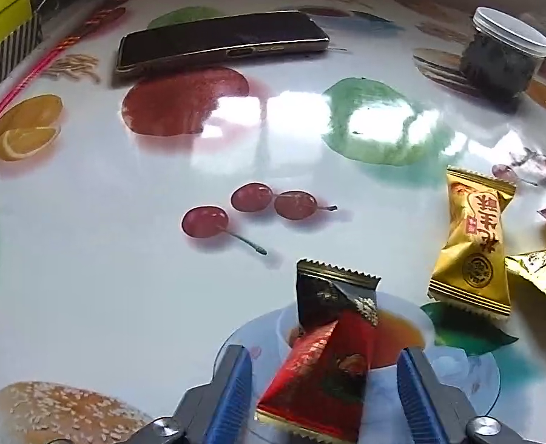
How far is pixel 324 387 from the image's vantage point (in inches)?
4.07

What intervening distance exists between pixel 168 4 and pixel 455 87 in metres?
0.300

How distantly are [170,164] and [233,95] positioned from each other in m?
0.069

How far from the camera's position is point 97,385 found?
0.384 ft

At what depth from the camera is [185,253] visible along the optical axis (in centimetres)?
15.3

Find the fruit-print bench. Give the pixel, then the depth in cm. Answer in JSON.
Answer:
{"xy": [93, 290], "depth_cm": 14.1}

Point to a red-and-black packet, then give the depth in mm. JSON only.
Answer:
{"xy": [324, 375], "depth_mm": 104}

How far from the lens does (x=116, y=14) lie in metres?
0.336

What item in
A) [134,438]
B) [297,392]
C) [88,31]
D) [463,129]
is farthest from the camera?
[88,31]

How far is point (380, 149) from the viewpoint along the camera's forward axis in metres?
0.198

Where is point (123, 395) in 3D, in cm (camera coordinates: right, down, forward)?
(-5.5, 6.0, 11.6)

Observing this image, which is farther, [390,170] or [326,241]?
[390,170]

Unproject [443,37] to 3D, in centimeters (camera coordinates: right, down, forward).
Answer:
(16.7, -19.7, 32.4)

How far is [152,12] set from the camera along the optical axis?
13.03 inches

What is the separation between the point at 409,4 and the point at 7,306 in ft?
1.588

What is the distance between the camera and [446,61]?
284 millimetres

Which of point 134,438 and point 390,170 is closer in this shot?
point 134,438

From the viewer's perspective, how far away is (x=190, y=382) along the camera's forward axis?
0.395 ft

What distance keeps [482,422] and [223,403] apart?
0.064 m
